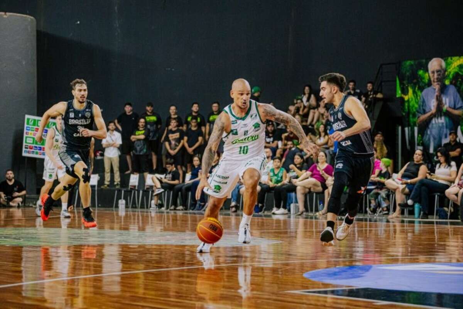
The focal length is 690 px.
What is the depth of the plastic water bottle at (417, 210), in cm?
1385.9
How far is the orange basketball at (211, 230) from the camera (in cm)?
632.4
